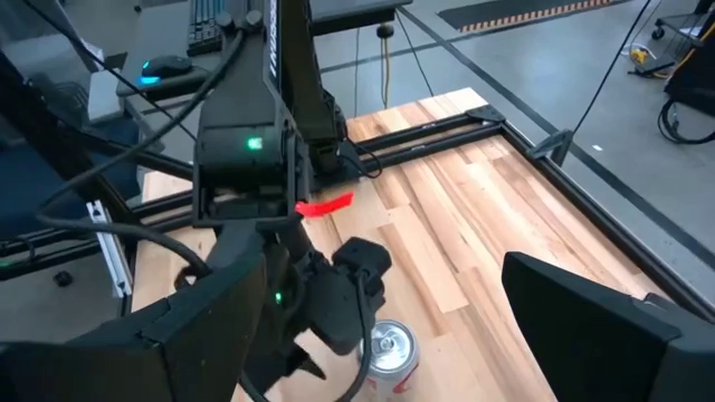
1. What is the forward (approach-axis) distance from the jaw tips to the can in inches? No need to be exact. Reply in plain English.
For the fingertips to be even with the can, the arm must advance 7 in.
